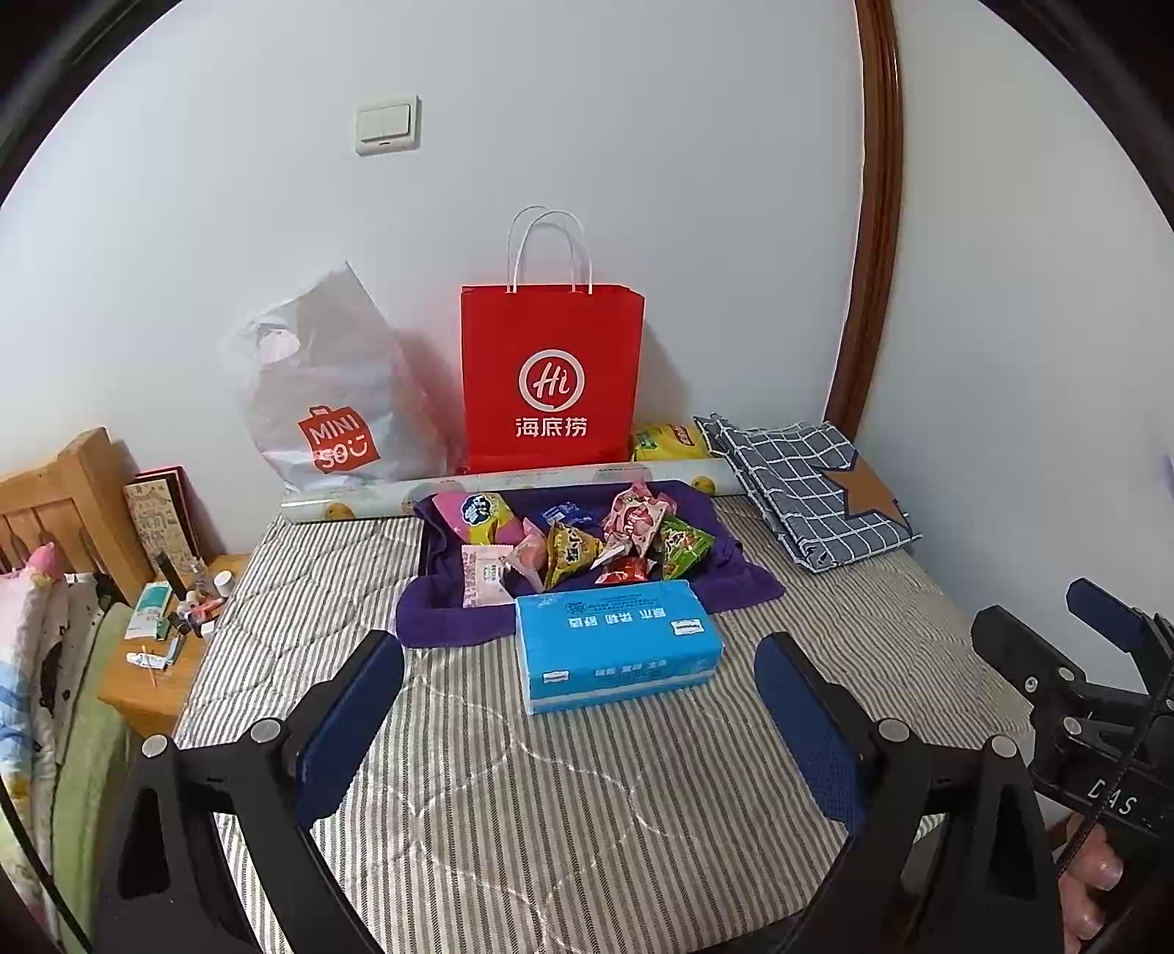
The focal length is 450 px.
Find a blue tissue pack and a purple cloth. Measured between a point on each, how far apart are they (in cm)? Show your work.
Blue tissue pack: at (588, 647), depth ≈ 32.3 cm
Purple cloth: at (430, 614), depth ≈ 37.0 cm
Gap across the image ≈ 13.7 cm
Depth gap = 37.0 - 32.3 = 4.7 cm
Distance = √(gap across the image² + depth gap²) = √(13.7² + 4.7²) = 14.5 cm
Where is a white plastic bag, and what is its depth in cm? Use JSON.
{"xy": [332, 402], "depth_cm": 46.7}
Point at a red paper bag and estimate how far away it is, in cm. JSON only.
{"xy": [548, 356], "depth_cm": 54.3}
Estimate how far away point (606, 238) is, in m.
0.559
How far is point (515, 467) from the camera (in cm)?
62.2
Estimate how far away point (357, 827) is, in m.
0.227
